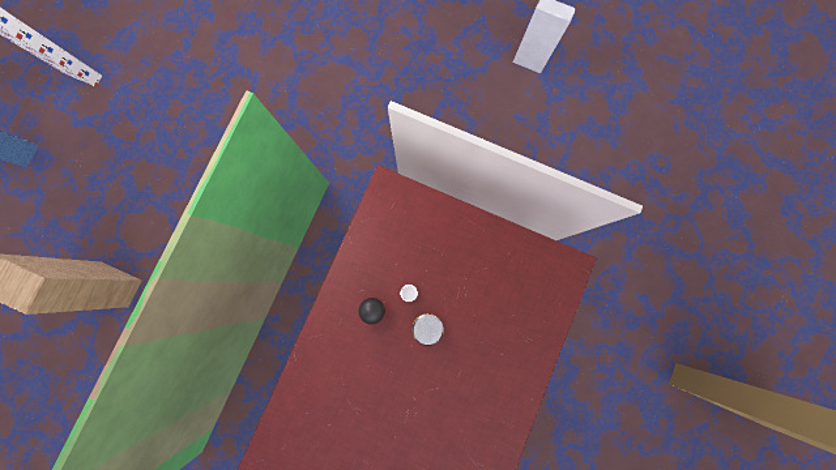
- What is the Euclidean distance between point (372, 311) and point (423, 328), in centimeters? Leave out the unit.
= 14.8
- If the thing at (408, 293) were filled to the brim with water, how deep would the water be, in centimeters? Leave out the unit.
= 1.7
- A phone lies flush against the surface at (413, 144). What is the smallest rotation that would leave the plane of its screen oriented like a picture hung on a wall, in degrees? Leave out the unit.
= 0
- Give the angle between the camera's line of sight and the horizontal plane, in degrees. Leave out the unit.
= 83
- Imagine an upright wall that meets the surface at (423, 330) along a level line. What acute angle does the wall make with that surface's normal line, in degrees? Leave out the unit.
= 0
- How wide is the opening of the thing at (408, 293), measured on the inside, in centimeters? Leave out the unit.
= 4.1
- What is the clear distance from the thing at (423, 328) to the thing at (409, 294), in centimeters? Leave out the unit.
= 4.7
